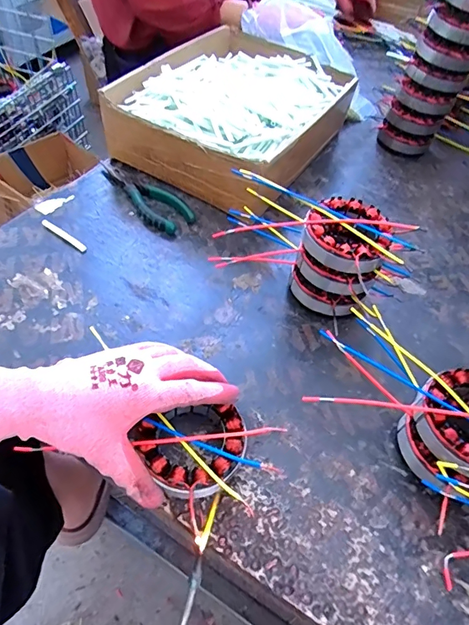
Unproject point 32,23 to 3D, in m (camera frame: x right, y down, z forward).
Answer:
(-0.611, -0.875, 1.301)

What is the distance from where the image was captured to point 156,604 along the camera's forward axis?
75.4cm

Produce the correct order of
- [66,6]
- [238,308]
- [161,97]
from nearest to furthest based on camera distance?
[238,308] < [161,97] < [66,6]

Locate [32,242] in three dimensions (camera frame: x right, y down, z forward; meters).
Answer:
(-0.228, -0.079, 0.485)

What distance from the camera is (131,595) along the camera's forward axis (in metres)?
0.760

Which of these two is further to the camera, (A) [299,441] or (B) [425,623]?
(A) [299,441]

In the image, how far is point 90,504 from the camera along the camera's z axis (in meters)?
0.656

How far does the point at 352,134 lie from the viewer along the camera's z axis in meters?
0.720

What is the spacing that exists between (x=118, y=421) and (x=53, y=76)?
1152mm

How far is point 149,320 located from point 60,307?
0.091 metres

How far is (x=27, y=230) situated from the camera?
0.493m

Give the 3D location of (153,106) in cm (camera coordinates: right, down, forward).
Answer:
(-10.3, -26.2, 54.7)

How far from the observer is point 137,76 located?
1.841 feet

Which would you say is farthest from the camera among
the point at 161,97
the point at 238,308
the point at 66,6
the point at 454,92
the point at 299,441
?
the point at 66,6

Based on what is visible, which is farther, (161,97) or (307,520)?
(161,97)

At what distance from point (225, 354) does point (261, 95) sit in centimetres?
37.1

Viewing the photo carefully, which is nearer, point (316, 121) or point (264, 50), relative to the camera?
point (316, 121)

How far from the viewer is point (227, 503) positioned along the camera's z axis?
33.9 centimetres

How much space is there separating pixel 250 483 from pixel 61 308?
25.2cm

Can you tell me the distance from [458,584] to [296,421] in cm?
16.7

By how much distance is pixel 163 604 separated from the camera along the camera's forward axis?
755 mm

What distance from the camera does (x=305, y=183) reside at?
62.2 centimetres

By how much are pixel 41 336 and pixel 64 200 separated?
0.660ft
